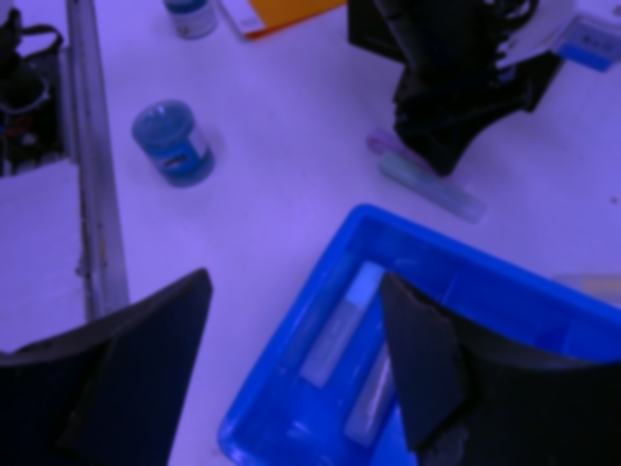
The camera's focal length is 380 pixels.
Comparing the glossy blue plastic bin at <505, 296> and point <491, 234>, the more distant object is point <491, 234>.
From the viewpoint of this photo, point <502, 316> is 312 mm away.
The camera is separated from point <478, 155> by 408 mm.
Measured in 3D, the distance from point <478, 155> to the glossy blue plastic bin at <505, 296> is 186 mm.
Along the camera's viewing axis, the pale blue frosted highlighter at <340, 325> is 322 mm out.
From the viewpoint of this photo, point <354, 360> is 322 mm away.
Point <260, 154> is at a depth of 440 mm.
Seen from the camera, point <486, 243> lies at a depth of 362 mm.
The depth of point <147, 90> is 513 mm.
